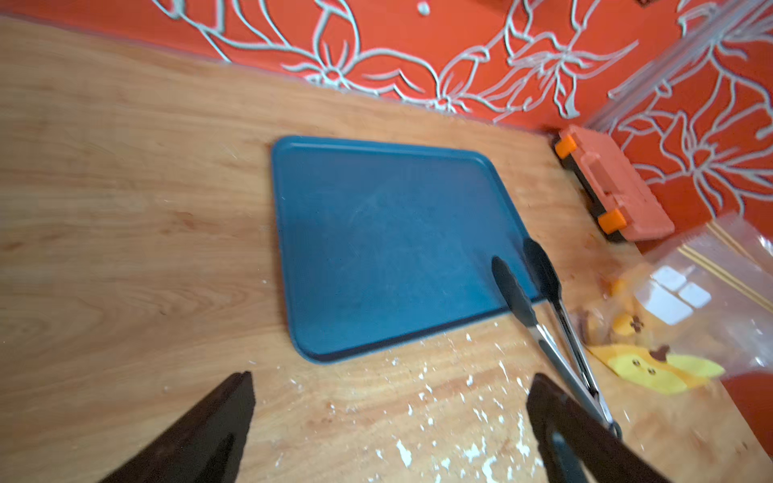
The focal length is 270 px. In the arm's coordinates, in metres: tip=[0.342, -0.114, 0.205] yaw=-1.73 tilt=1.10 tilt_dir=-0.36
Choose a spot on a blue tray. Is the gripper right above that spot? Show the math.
Blue tray: at (395, 218)
Going straight down, the gripper lands at: (314, 410)
Gap right in the image ~ 0.076 m
Gap up in the image ~ 0.210 m
Image right, in the arm's axes = (cos(yaw), sin(yaw)) = (cos(-1.73), sin(-1.73)) = (-0.159, -0.987)
Image up, in the arm's axes = (-sin(yaw), cos(yaw)) = (0.987, -0.159)
Move = gap right * image right + gap up * image up = 0.076 * (-0.159, -0.987) + 0.210 * (0.987, -0.159) = (0.195, -0.108) m
Goal = tip + move = (0.342, -0.114) + (0.195, -0.108) = (0.537, -0.222) m
Distance to move = sqrt(0.195**2 + (-0.108)**2) = 0.223 m
Lined up (within 0.02 m)? 0.223 >= 0.02, so no
